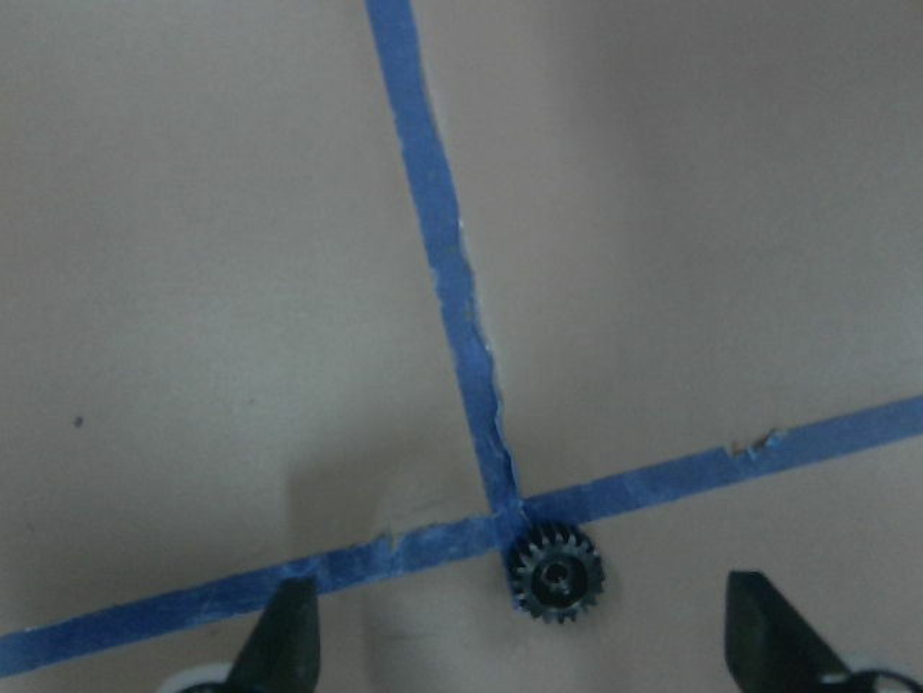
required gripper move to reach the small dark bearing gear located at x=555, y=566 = Right: 0.9 cm, up: 0.5 cm, forward: 0.0 cm
